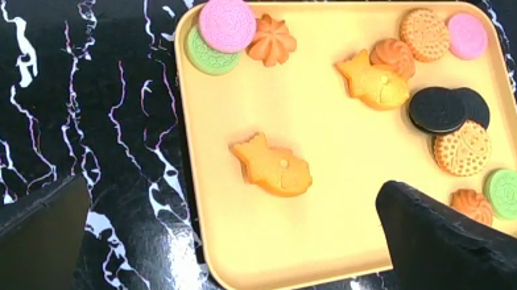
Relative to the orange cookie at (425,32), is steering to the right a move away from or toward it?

toward

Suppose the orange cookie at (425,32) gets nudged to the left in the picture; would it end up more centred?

yes

